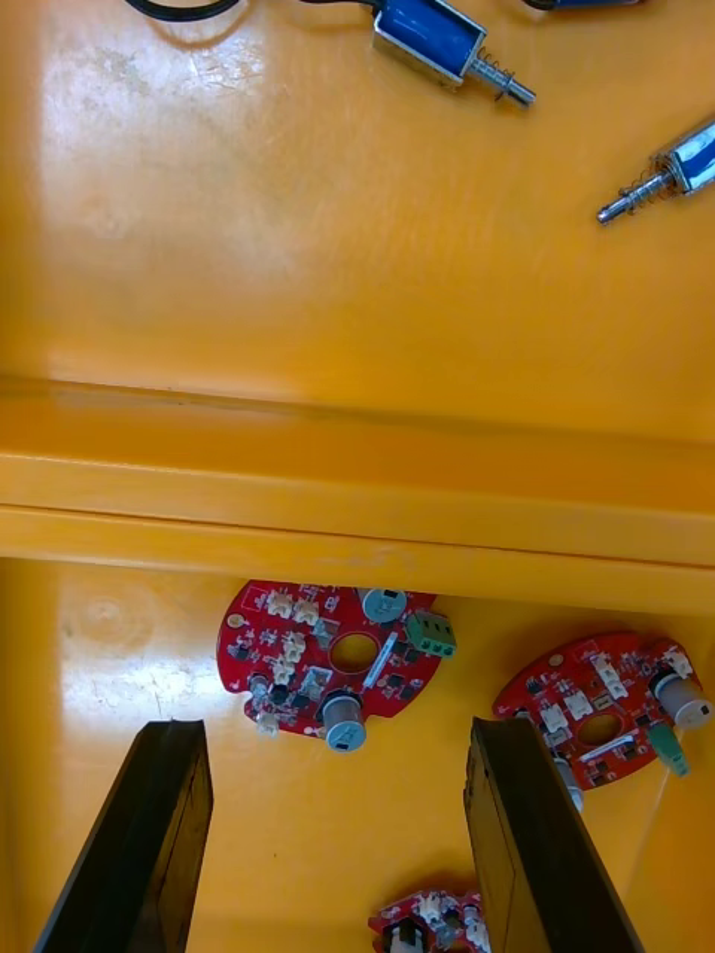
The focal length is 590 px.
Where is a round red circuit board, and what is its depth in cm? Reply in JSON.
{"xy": [264, 630], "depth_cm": 22.5}
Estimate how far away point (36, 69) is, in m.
0.180
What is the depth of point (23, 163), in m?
0.188
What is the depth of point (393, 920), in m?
0.284
